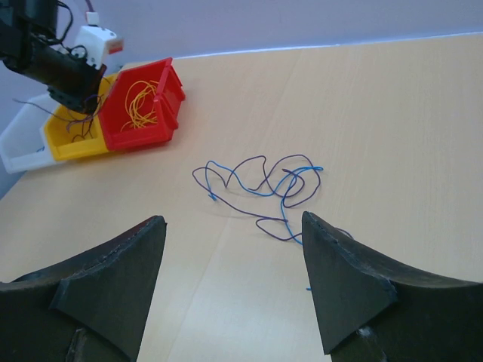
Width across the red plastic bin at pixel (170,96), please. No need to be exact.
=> approx. 17cm
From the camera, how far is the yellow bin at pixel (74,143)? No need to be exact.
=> approx. 55cm
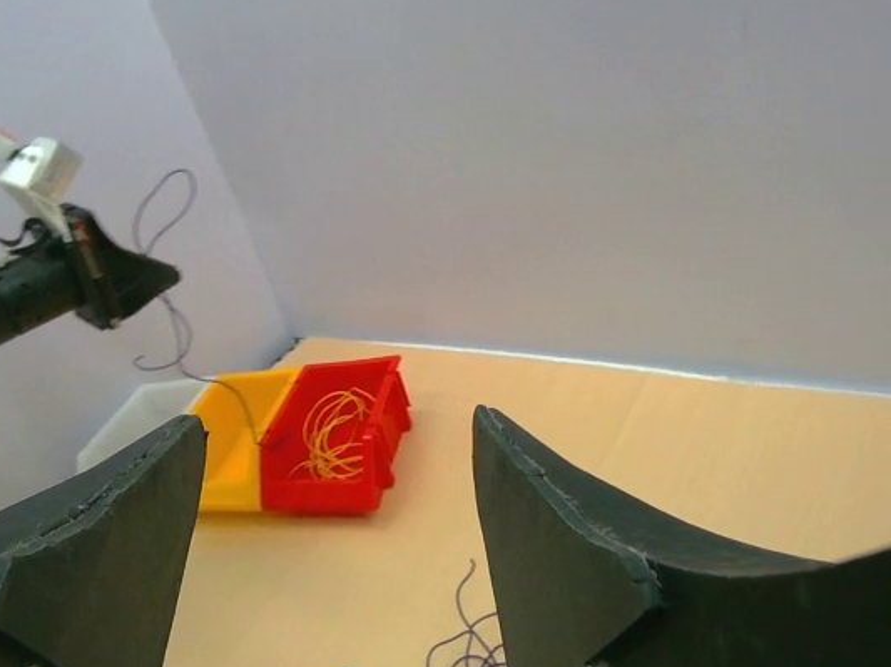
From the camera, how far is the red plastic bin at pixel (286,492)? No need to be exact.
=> approx. 64cm
